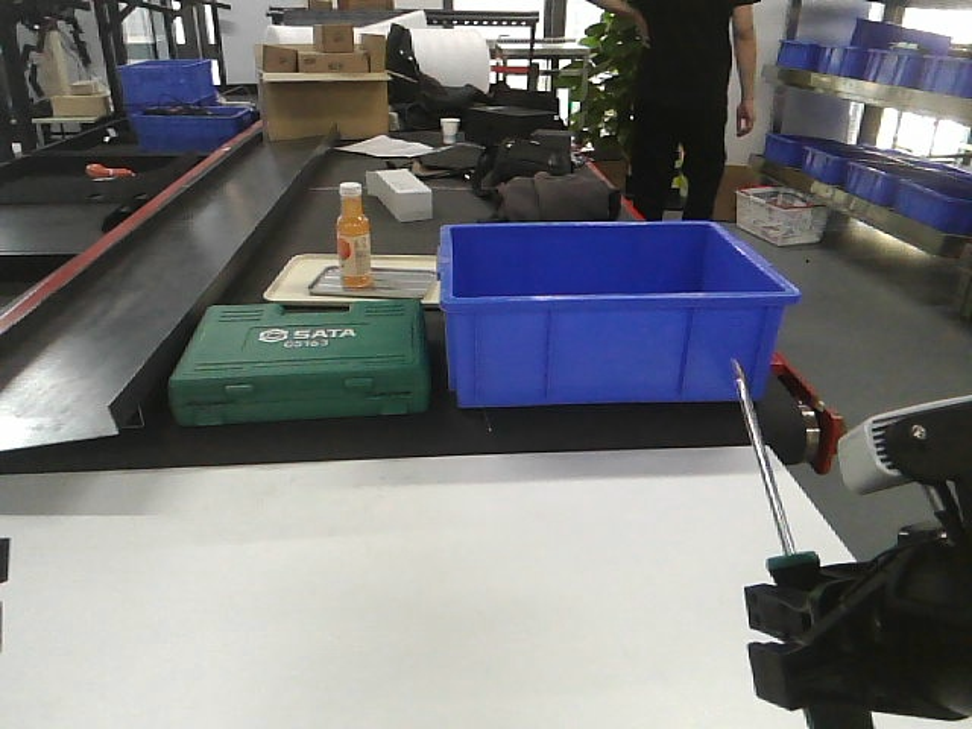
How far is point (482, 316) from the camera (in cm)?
98.0
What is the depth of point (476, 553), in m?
0.851
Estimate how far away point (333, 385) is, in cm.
100.2
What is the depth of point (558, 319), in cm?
98.5
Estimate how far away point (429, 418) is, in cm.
103.9
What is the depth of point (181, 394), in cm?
99.7
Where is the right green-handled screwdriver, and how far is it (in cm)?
(784, 564), 36.9 cm
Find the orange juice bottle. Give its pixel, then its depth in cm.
(354, 240), 141.0 cm
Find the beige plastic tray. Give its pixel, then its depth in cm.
(292, 281), 148.9 cm
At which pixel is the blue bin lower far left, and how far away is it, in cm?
(173, 131), 324.9 cm
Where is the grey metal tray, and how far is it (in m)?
(410, 283), 1.489 m
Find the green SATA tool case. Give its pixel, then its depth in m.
(246, 362), 1.039 m
